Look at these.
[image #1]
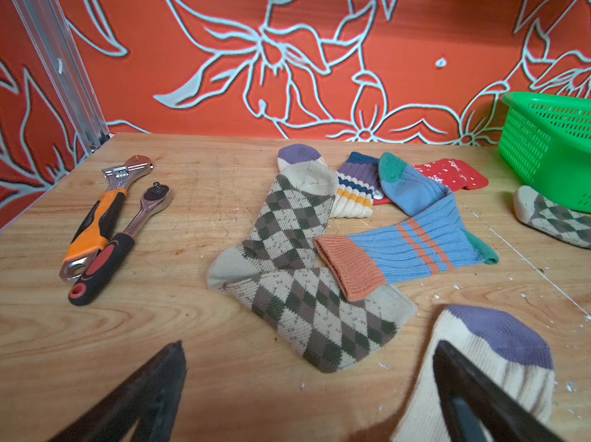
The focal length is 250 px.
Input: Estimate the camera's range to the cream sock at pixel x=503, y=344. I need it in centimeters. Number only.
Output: 18.5
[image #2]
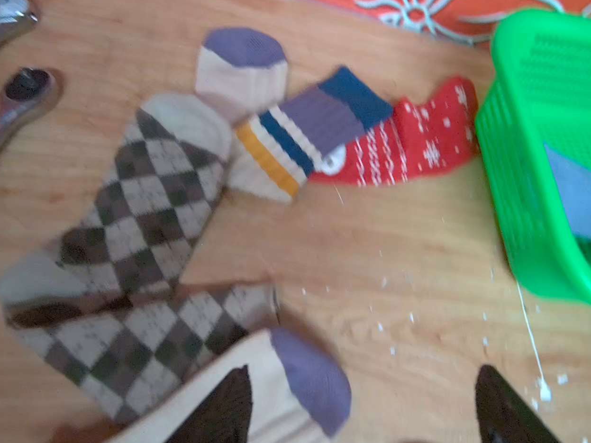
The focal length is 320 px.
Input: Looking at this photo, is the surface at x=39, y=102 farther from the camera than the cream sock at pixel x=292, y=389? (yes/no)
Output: Yes.
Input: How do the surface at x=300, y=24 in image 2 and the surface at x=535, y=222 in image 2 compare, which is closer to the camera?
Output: surface at x=535, y=222 in image 2
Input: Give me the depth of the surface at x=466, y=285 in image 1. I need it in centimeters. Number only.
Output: 23.7
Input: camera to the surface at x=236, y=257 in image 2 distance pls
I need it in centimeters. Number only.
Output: 25.5
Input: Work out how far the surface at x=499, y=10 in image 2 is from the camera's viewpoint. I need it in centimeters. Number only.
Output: 33.9
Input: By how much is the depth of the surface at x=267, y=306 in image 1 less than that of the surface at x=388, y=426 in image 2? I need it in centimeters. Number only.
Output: 3.1
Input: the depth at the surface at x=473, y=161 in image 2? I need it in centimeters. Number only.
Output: 29.7
